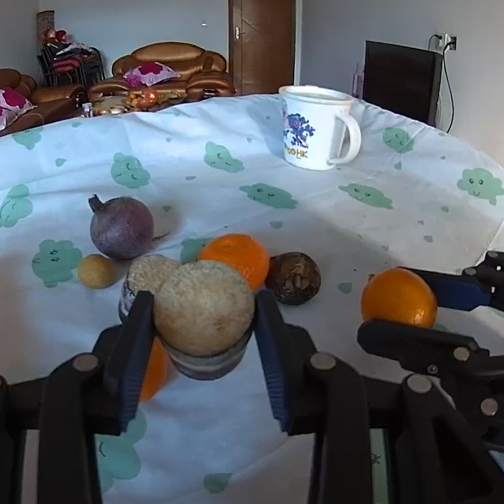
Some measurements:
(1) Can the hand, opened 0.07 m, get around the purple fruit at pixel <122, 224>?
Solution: yes
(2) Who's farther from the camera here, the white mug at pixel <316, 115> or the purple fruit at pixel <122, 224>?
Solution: the white mug
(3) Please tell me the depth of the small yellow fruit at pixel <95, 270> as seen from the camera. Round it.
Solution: approx. 0.22 m
